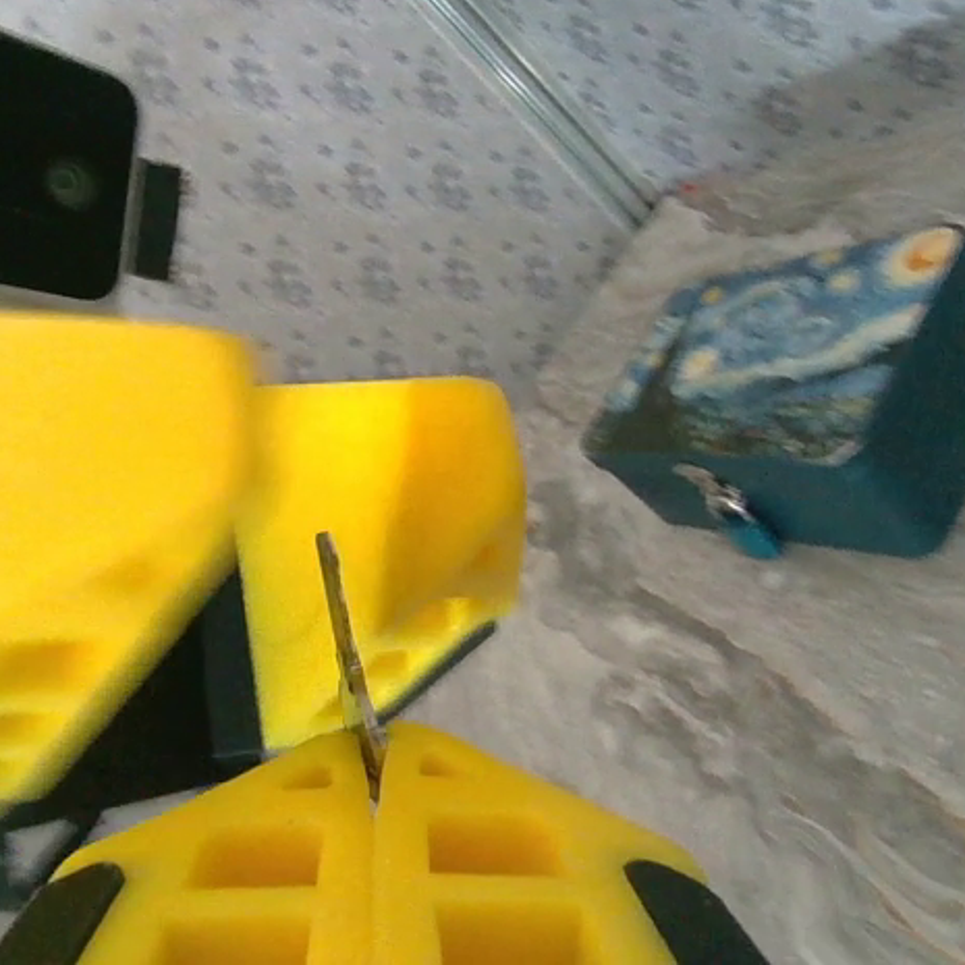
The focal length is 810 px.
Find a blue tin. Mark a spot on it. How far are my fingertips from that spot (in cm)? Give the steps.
Where the fingertips would meet: pixel (373, 773), depth ≈ 9.4 cm
Blue tin: pixel (839, 382), depth ≈ 33.6 cm
Ahead = object depth − fingertip depth = 33.6 − 9.4 = 24.2 cm
Right of the fingertips ≈ 19.7 cm
Down from the fingertips ≈ -7.0 cm
Distance = √(ahead² + right² + down²) = √(24.2² + 19.7² + (-7.0)²) = 32.0 cm
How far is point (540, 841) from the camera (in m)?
0.07
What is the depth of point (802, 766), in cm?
32.8
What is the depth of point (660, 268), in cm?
67.6
